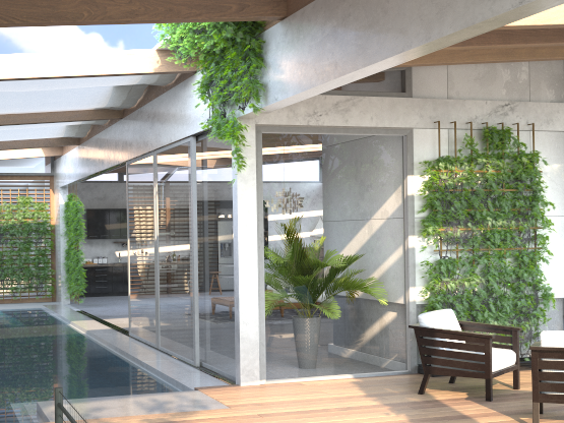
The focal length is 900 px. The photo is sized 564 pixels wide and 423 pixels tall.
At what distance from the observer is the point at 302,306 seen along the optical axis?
9407 millimetres

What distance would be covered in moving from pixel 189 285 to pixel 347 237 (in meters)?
2.22

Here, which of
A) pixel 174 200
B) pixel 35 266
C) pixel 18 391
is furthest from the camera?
pixel 35 266

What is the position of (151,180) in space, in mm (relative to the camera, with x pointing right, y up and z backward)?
(-1815, 433, -12486)

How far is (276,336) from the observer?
9.29 metres

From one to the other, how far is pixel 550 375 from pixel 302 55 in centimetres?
320

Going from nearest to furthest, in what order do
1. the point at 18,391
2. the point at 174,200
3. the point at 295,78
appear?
the point at 295,78, the point at 18,391, the point at 174,200

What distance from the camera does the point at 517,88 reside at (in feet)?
34.3

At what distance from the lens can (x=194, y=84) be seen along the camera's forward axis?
9.60m

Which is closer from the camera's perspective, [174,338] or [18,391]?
[18,391]

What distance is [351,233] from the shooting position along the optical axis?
9.64m

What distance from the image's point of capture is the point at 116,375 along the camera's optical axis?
10.3 meters

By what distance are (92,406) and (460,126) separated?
5.00 metres

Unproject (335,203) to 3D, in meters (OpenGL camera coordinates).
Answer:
(0.56, 0.08, -9.59)

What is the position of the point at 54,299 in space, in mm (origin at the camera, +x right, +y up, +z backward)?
(-5554, -2145, -21600)

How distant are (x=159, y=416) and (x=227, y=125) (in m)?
2.99

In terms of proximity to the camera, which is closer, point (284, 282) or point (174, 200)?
point (284, 282)

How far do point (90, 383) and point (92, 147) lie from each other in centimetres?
766

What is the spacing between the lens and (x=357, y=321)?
9639mm

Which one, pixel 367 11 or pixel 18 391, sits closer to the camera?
pixel 367 11

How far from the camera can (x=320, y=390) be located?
8.78m

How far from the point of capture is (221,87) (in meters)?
9.20

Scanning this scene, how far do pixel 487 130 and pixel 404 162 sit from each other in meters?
0.98
